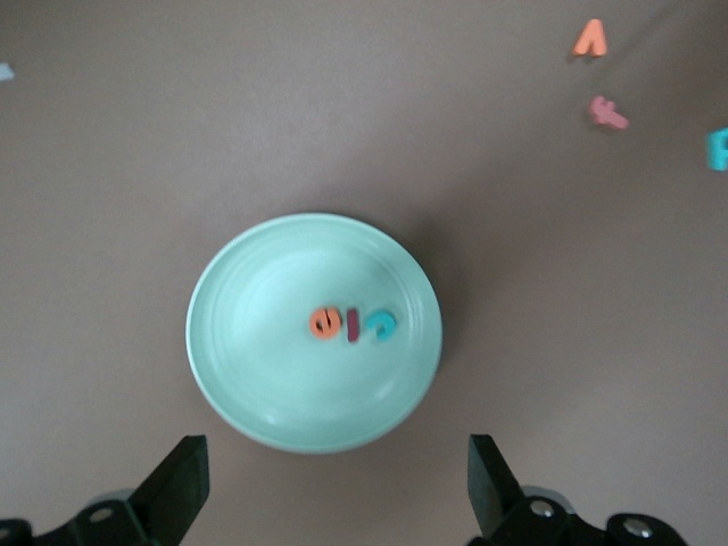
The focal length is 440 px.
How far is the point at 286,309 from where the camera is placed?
1.165 feet

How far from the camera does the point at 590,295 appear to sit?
379 mm

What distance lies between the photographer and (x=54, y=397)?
14.33 inches

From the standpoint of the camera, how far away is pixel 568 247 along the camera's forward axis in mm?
368

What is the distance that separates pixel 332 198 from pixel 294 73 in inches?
3.71

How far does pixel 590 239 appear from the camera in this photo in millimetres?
367

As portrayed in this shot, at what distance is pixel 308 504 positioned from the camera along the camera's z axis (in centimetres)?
40.8

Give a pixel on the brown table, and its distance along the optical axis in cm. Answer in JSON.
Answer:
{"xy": [568, 341], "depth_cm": 38.8}

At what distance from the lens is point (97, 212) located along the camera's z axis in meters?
0.33

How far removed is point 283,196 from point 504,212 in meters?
0.18

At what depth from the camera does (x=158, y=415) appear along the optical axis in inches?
14.77

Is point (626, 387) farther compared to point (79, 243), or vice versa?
point (626, 387)

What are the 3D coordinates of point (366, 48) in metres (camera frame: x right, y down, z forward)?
(-0.001, -0.168, 0.320)

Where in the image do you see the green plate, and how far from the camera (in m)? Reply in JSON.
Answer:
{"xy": [245, 375], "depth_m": 0.362}

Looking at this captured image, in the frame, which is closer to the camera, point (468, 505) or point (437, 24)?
point (437, 24)

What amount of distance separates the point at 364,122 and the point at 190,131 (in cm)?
12.9

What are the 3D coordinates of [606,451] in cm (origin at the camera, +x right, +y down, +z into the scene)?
(22.9, 16.6, 41.9)

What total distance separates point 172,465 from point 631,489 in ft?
1.53

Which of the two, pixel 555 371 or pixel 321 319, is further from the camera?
pixel 555 371
